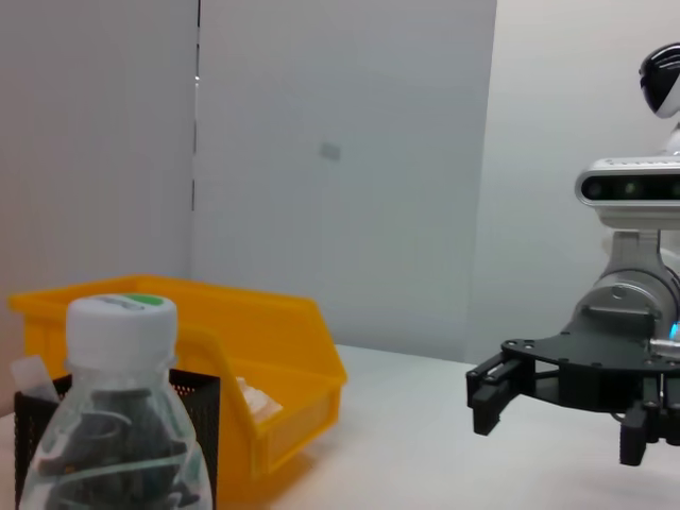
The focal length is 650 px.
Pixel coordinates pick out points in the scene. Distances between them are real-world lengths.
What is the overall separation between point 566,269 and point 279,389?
217.2 centimetres

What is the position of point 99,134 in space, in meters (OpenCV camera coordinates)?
(-0.246, -0.130, 0.688)

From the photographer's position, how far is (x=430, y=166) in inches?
33.18

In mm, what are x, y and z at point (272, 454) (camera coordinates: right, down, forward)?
(-39, 128, 423)

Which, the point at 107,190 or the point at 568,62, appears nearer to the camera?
the point at 107,190

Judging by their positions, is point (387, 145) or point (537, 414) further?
point (387, 145)

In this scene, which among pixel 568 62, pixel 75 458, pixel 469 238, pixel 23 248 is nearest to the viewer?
pixel 75 458

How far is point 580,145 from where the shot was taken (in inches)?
94.71

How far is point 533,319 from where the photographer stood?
254.8cm

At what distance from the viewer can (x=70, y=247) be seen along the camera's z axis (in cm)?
65.7

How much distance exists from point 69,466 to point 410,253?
2.289 ft

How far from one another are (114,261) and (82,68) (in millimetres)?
213

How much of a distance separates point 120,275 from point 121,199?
0.291 ft

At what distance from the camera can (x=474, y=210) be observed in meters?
0.838

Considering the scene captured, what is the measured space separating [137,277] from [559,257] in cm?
216.8

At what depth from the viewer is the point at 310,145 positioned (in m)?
0.875

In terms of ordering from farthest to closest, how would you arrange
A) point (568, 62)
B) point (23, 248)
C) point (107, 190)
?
point (568, 62), point (107, 190), point (23, 248)

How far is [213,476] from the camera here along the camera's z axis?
1.129 ft

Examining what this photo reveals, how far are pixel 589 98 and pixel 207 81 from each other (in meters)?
1.872

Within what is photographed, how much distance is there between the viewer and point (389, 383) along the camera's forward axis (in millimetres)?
712

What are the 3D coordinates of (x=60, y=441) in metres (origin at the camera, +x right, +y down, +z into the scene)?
(-0.079, 0.054, 0.190)

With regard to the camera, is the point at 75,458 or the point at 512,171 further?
the point at 512,171

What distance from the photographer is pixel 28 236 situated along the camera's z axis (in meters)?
0.594
